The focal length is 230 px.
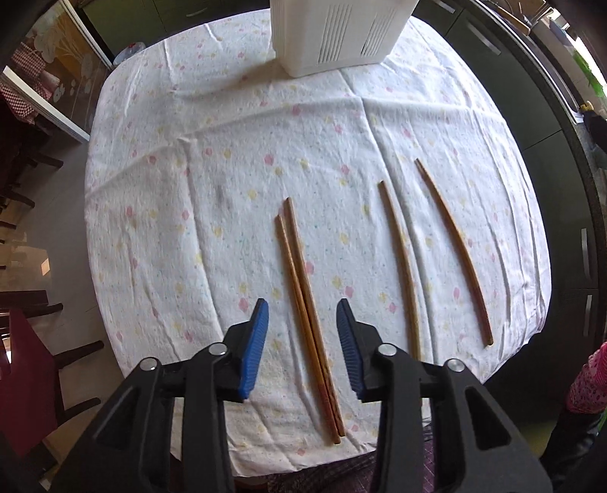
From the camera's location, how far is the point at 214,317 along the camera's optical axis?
179 millimetres

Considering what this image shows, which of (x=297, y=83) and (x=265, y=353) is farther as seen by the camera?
(x=297, y=83)

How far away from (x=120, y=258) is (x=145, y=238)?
0.037 m

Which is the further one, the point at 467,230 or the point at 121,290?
the point at 467,230

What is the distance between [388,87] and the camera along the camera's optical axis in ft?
0.696

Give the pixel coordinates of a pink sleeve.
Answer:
(592,379)

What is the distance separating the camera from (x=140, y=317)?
0.571 ft

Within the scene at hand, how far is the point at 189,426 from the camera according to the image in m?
0.044

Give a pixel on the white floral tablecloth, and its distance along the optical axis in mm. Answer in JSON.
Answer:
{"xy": [190, 228], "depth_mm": 184}

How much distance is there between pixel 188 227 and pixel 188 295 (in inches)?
2.29

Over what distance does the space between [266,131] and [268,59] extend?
0.114m

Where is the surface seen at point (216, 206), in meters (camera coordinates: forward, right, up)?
(0.188, -0.073, 0.036)

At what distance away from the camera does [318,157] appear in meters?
0.197

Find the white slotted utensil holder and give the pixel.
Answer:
(334, 38)

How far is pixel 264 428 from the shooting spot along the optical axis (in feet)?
0.565

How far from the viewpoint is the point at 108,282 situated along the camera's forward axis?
0.174 meters

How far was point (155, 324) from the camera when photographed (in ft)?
0.573

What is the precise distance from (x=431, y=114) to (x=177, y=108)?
0.286m

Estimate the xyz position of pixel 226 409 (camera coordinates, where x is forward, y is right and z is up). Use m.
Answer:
(0.171, -0.070, -0.149)

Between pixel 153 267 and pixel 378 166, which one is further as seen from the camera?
pixel 378 166
